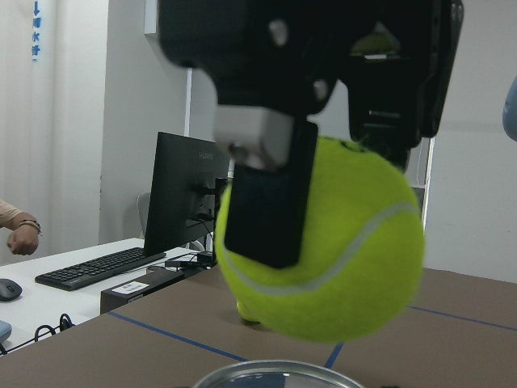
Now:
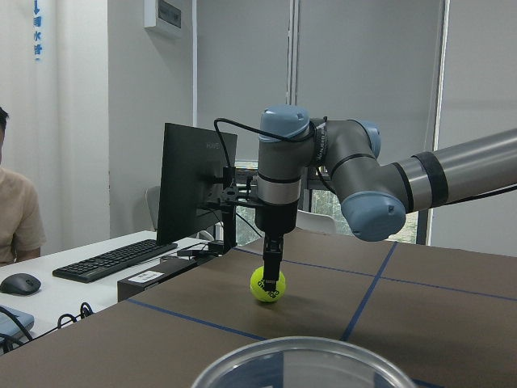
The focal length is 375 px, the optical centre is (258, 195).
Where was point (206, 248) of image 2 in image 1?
[195, 259]
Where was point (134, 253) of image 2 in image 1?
[121, 261]
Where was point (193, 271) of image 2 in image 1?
[180, 284]
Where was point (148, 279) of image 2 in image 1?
[132, 290]
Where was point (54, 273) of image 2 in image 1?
[37, 279]
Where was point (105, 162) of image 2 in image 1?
[97, 166]
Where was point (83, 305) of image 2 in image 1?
[63, 316]
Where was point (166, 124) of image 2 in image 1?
[159, 133]
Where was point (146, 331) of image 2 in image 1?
[126, 347]
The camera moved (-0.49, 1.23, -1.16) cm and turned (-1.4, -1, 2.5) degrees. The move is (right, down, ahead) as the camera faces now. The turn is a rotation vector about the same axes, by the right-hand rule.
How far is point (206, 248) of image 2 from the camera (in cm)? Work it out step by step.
Match in image 1: (195, 259)
Lens distortion: small
Corrected for the turn = (195, 259) rotated by (1.4, 1, -2.5) degrees = (205, 252)
Shift in y = 252 - 248 = 4 px, too small to triangulate
Estimated depth ≈ 140.7 cm
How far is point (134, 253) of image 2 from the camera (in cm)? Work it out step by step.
Match in image 1: (121, 261)
Lens distortion: small
Corrected for the turn = (121, 261) rotated by (1.4, 1, -2.5) degrees = (132, 257)
Shift in y = 257 - 253 = 4 px, too small to triangulate
Estimated depth ≈ 128.5 cm
